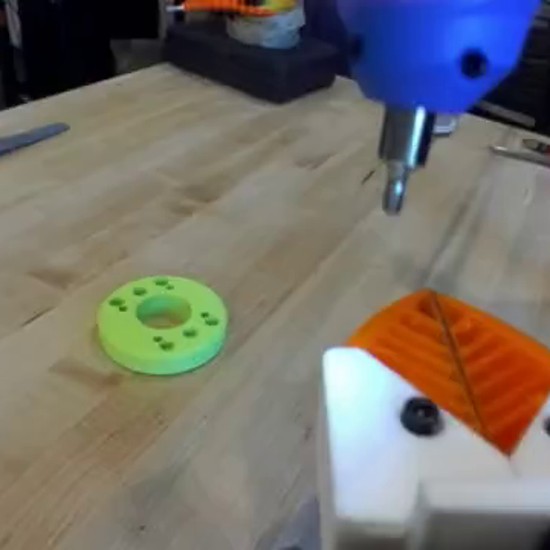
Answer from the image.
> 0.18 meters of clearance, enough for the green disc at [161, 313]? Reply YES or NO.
YES
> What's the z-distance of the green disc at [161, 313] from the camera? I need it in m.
The z-distance from the camera to the green disc at [161, 313] is 0.408 meters.
